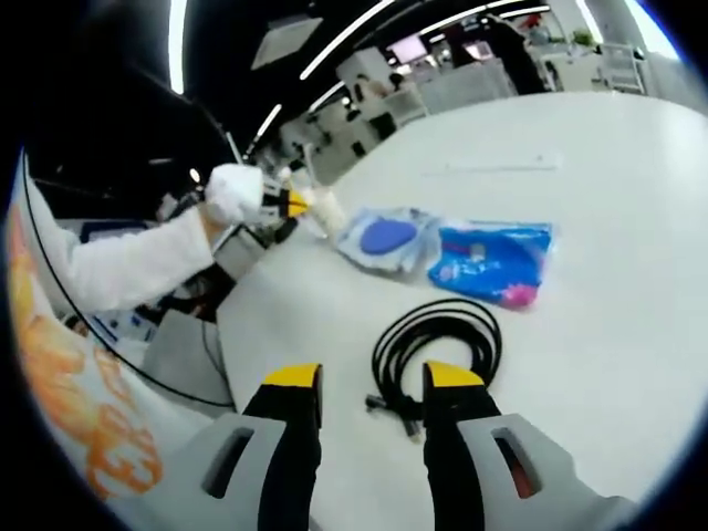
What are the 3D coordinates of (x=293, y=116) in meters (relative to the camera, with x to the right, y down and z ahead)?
(-1.419, -2.829, 3.879)

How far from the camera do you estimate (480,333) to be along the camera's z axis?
0.175m

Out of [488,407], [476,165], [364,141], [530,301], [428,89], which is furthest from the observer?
[364,141]

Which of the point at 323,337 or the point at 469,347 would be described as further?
the point at 323,337

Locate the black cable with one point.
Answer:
(437, 336)

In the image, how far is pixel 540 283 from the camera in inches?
6.32

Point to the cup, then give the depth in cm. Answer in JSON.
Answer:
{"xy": [328, 210], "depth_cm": 42.3}

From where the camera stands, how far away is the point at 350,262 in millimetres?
386

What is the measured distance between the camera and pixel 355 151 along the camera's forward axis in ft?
14.123

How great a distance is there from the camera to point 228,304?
1.986 ft

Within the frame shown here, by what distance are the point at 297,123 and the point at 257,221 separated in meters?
4.657

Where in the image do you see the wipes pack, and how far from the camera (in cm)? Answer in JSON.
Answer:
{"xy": [384, 238], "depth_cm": 35.6}

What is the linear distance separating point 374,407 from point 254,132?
5.180 m

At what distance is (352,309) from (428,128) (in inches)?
29.91

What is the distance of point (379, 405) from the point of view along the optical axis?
0.171 m

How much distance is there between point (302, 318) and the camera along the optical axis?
0.348 meters

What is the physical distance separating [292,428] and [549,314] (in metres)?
0.204

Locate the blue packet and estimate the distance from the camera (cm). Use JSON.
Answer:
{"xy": [492, 262], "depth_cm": 21.4}

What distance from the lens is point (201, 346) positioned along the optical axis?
417 millimetres

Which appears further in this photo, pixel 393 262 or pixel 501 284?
pixel 393 262

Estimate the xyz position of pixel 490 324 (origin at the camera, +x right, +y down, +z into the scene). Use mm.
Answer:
(112, 59, 183)
